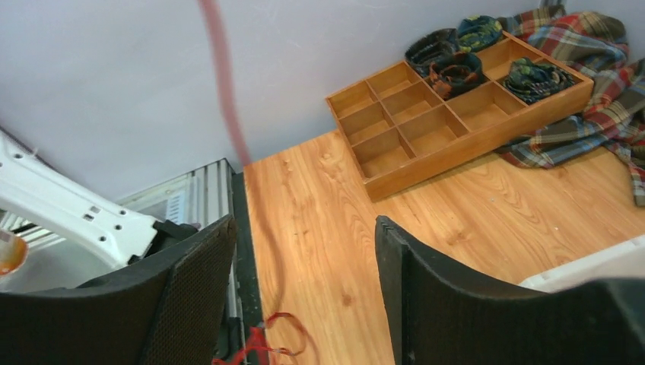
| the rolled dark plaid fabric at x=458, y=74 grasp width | 8.6 cm |
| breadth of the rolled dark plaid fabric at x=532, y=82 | 7.1 cm |
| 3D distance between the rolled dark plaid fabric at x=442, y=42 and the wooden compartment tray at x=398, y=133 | 22.0 cm |
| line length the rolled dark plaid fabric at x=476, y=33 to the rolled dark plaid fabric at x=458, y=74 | 10.4 cm |
